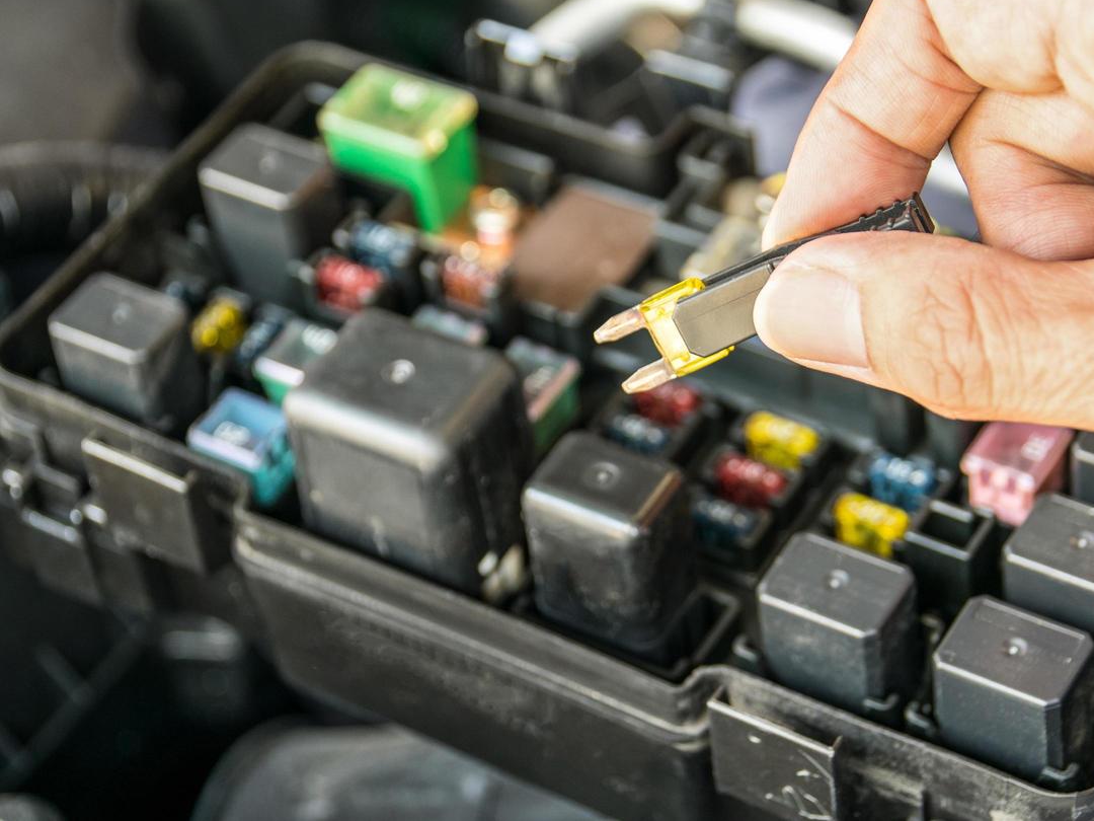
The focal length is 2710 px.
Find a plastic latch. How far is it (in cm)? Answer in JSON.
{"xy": [154, 509], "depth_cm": 48.2}
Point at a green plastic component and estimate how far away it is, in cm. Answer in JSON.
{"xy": [405, 138], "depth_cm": 51.6}
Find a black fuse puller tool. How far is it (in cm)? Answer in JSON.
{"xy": [725, 301], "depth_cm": 43.0}
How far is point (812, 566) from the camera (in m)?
0.437
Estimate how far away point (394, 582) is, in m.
0.460
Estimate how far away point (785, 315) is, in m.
0.417
